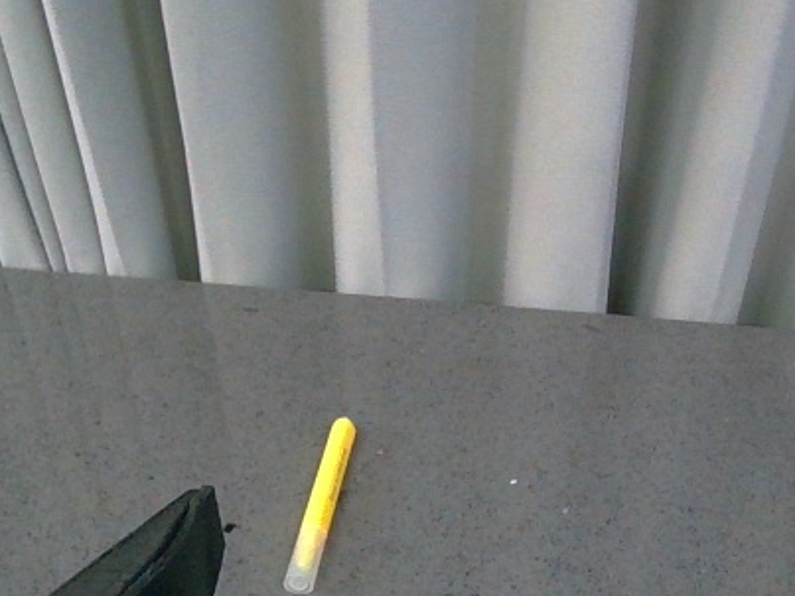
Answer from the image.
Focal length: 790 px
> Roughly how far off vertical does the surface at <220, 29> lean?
3°.
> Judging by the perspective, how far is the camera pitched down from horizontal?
27°.
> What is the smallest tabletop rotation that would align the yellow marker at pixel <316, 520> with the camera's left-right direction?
81°.
